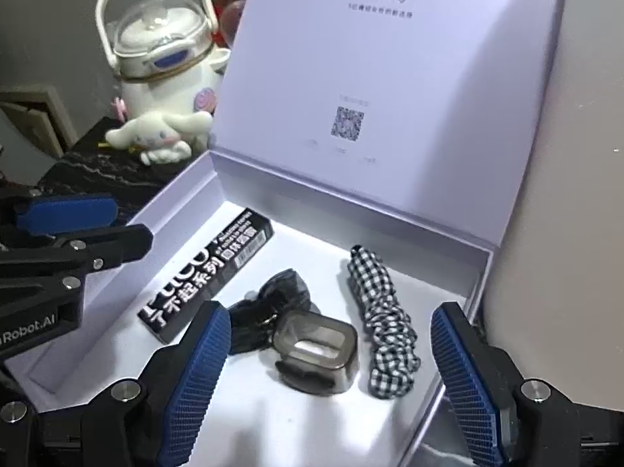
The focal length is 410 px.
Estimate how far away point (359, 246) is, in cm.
26.8
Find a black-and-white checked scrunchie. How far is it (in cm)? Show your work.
Position in the image: (389, 323)
Opposite edges: (363, 323), (408, 316)
Apparent size = sqrt((408 - 363)^2 + (323 - 316)^2) = 46 px
Real size ≈ 2.6 cm
Distance from the camera = focal length * real size / apparent size = 410 * 2.6 / 46 = 23.2 cm
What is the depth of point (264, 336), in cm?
23.4
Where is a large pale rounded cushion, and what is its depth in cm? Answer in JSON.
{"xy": [622, 263], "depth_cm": 13.4}
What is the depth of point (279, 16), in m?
0.273
